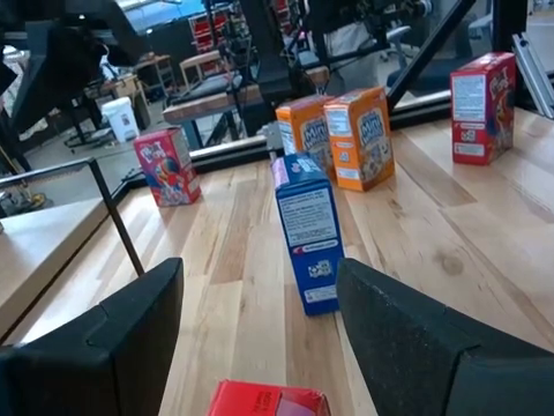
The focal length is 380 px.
What's the blue box at (304, 194)'s width in centimetres? Return JSON.
Answer:
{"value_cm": 4.0}
Where along the depth axis is the blue box at (304, 194), counting from the camera in centimetres? Return JSON.
Answer:
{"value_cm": 27.5}
What's the camera's distance to the orange cereal box at (358, 119) in centimetres? Return JSON.
Answer:
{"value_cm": 47.0}
what depth is the red cereal box at (242, 399) at
Report lengths in centimetres. Return JSON.
Answer:
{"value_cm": 12.2}
Estimate the actual length of the blue box at (304, 194). Report lengths in centimetres. Return JSON.
Answer:
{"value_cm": 13.7}
